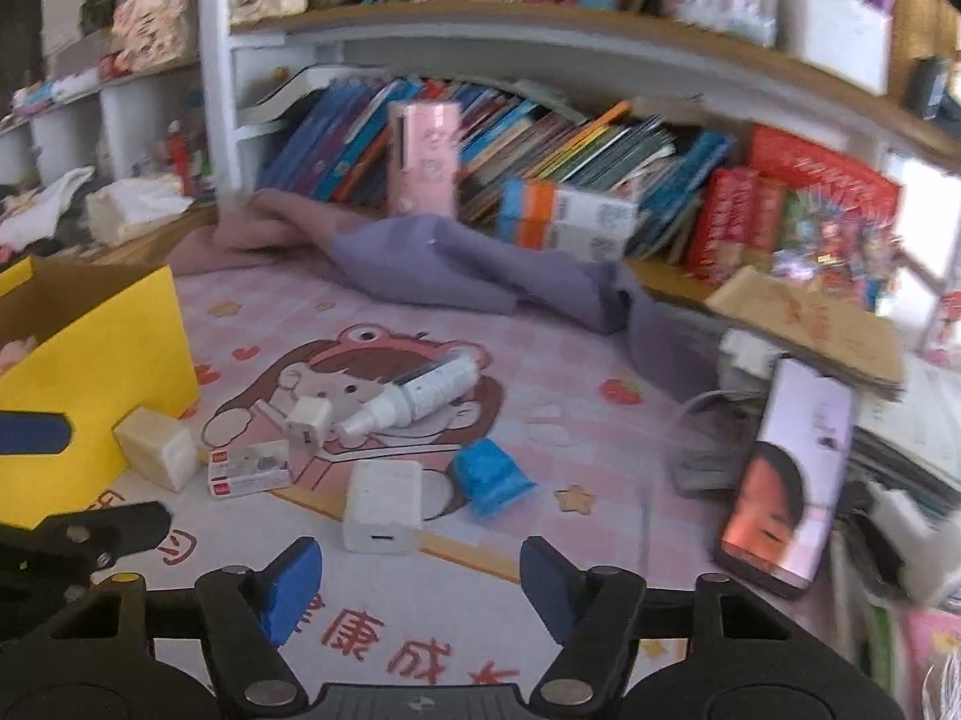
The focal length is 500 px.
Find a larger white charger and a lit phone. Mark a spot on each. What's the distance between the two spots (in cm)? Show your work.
Larger white charger: at (383, 508), depth ≈ 27.3 cm
Lit phone: at (785, 478), depth ≈ 26.0 cm
Gap across the image ≈ 25.6 cm
Depth gap = 27.3 − 26.0 = 1.3 cm
Distance = √(gap across the image² + depth gap²) = √(25.6² + 1.3²) = 25.6 cm
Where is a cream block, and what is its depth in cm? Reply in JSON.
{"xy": [159, 448], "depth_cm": 28.4}
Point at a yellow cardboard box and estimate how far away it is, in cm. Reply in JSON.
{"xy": [99, 357], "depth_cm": 27.3}
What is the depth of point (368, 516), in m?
0.269
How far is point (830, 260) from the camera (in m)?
0.367
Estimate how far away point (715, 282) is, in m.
0.502
